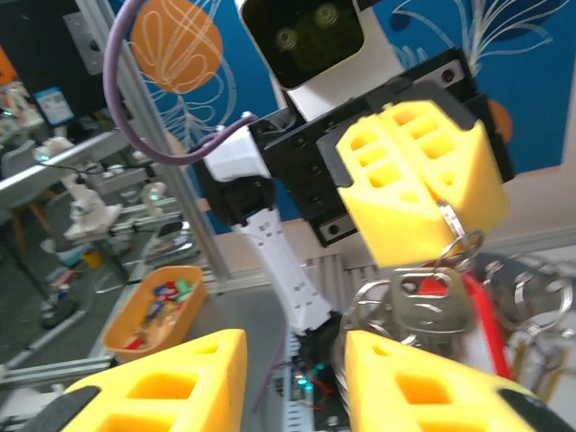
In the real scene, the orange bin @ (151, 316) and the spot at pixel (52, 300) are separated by 2091 mm, point to point.
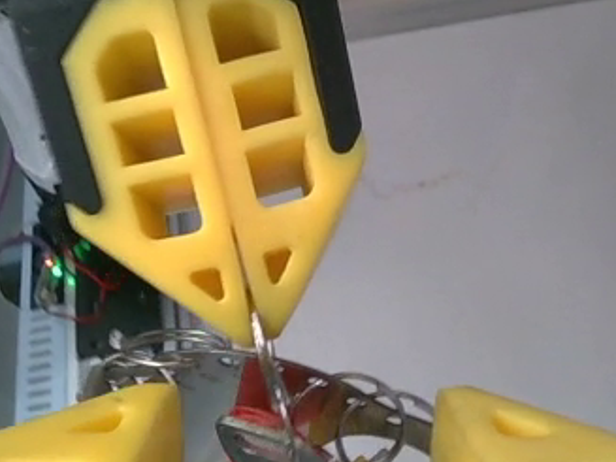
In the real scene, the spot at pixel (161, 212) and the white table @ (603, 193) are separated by 618 mm, point to point.
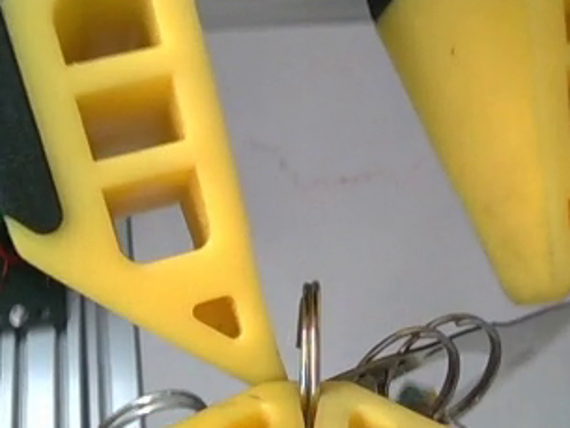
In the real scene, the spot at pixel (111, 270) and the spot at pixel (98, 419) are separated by 508 mm, point to point.
